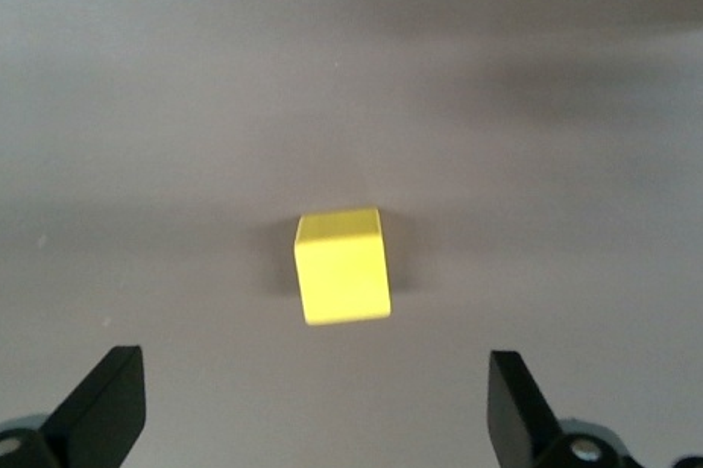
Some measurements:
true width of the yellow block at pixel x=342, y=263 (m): 0.05
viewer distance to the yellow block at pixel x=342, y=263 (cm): 33
